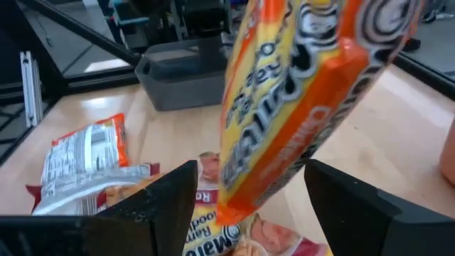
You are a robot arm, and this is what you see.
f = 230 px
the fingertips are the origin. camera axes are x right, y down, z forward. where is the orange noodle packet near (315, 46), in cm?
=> (1.2, -4.0, -5.0)
